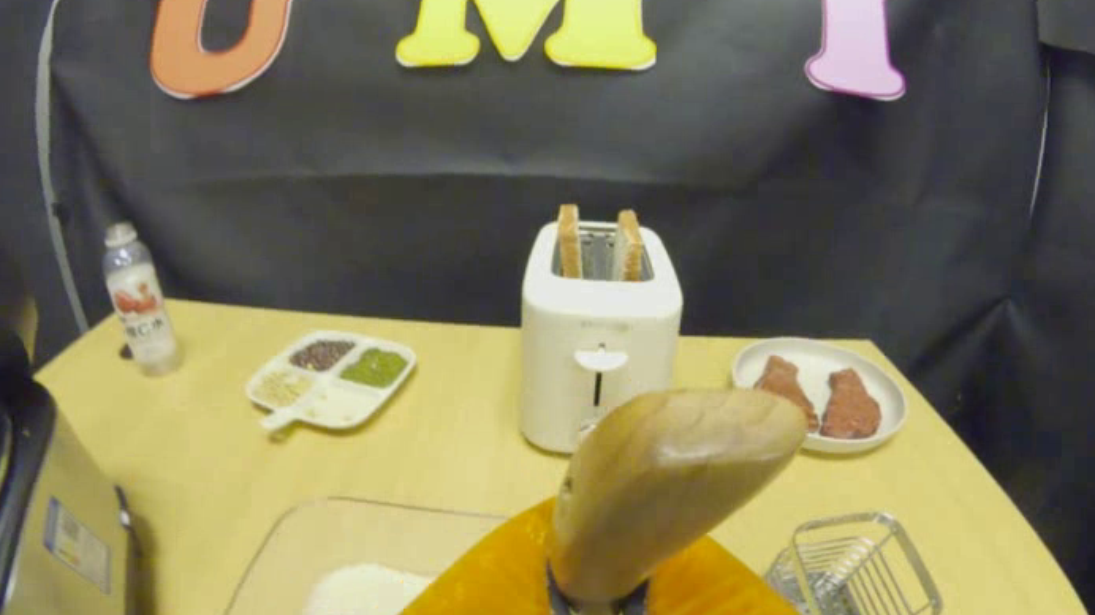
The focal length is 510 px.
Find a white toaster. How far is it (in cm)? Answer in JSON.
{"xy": [598, 321], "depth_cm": 36.5}
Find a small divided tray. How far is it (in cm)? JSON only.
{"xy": [337, 373], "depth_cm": 48.3}
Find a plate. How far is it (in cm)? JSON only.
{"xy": [815, 358], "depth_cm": 56.7}
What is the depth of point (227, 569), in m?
0.251
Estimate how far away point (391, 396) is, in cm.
47.3
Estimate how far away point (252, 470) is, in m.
0.349
